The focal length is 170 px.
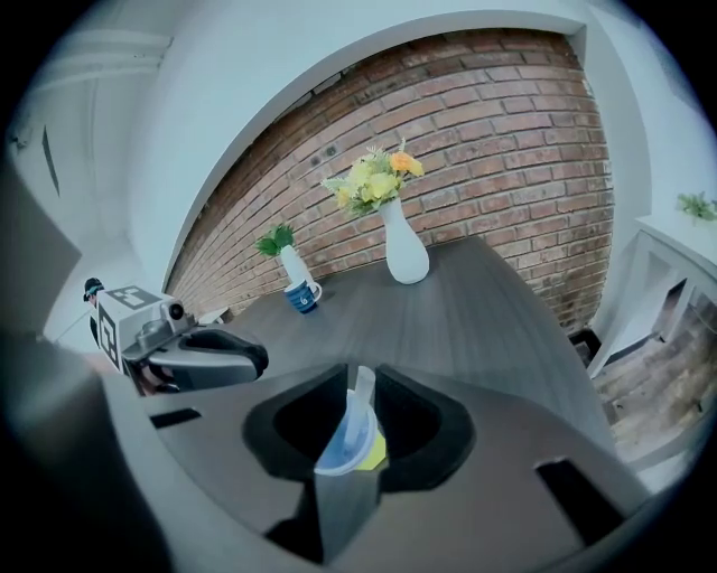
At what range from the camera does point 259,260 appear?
0.88m

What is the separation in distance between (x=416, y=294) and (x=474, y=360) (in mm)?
200

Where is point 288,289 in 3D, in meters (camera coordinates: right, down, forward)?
(-0.215, 0.019, 0.496)

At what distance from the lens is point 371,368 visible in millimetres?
250

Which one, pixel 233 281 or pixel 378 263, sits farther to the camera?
pixel 233 281

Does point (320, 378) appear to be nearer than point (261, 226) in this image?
Yes

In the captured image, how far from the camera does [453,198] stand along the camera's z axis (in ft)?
1.56

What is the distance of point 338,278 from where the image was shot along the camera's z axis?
0.68 meters

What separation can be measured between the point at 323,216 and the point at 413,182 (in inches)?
14.17

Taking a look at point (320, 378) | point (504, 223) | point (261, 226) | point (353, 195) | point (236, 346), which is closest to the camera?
point (320, 378)

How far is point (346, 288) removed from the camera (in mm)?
562

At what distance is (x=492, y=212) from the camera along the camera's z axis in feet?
1.48

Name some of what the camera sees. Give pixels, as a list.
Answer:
- pale translucent straw (364,386)

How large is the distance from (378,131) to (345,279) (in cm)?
52.9

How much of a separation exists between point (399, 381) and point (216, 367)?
137 mm

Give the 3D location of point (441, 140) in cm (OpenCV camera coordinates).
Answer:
(25.5, -43.7, 39.5)

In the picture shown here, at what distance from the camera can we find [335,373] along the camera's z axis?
0.09 metres

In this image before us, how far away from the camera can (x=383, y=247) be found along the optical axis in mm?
634
